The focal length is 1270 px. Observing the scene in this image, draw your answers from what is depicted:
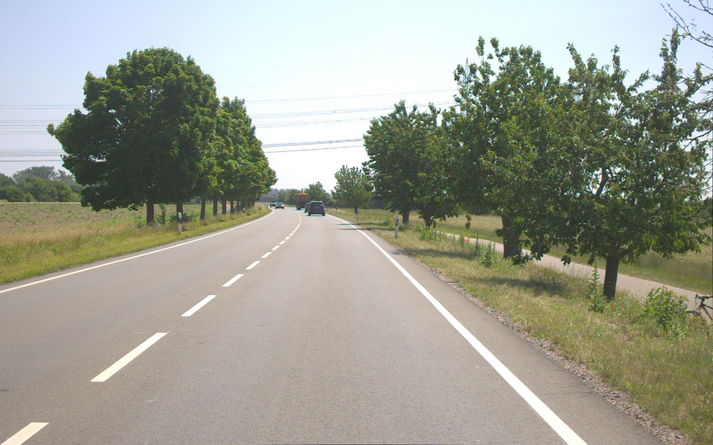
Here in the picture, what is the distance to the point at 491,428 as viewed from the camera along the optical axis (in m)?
8.64

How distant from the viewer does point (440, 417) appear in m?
9.05

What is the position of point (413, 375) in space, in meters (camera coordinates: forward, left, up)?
(11.19, -0.52, -1.37)

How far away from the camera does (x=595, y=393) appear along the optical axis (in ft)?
33.6

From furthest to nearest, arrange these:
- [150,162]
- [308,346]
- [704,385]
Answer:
[150,162] > [308,346] > [704,385]

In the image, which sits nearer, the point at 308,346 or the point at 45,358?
the point at 45,358

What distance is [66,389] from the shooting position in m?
10.2

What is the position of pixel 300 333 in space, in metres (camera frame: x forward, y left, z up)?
(14.58, 0.61, -1.32)

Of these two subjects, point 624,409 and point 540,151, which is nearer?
point 624,409

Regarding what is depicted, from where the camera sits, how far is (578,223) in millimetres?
25460

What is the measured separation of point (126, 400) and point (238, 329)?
545cm

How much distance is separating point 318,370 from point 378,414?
7.57ft

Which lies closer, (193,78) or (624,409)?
(624,409)

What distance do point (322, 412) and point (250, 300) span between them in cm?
1004

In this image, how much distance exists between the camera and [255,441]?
8.05m

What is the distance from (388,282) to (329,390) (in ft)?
46.4

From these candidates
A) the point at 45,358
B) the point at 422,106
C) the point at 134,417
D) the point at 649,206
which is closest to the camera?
the point at 134,417

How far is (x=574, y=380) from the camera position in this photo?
10976 millimetres

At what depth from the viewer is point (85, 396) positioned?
9.85 m

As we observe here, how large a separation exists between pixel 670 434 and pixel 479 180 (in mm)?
31443

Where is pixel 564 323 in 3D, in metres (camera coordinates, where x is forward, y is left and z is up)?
(16.77, -2.77, -1.38)

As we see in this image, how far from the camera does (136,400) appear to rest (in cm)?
967

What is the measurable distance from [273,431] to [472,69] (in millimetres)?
32764
